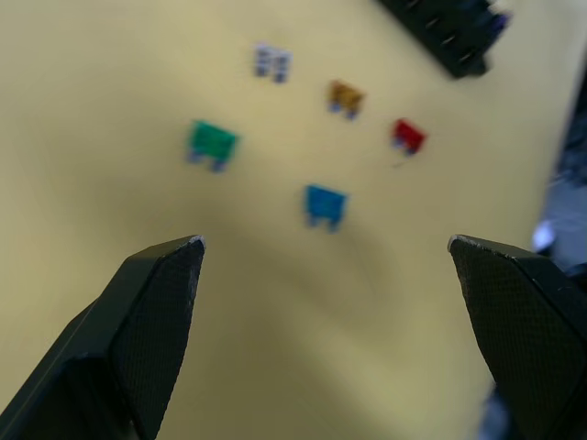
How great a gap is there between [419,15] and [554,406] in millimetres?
249

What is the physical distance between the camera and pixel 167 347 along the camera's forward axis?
7.5 centimetres

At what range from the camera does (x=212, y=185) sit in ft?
0.490

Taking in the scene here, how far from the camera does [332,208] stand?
16.5cm

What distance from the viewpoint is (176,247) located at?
0.083 meters

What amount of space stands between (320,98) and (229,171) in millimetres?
73

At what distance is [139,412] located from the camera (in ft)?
0.209

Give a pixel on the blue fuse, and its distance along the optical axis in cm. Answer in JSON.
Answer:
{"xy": [325, 203], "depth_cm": 16.4}

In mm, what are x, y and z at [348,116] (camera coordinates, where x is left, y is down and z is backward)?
(-29, -55, -199)

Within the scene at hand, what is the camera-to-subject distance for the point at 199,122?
15.5 centimetres

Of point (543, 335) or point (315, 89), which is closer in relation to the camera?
point (543, 335)

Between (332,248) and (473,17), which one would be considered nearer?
(332,248)

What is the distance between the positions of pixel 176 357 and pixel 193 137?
0.098 metres

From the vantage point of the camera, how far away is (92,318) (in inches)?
2.42

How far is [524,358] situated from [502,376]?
0.010 m

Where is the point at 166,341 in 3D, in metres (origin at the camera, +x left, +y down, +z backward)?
(0.027, 0.026, -0.074)

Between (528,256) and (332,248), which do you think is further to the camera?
(332,248)

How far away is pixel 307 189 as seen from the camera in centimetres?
16.5
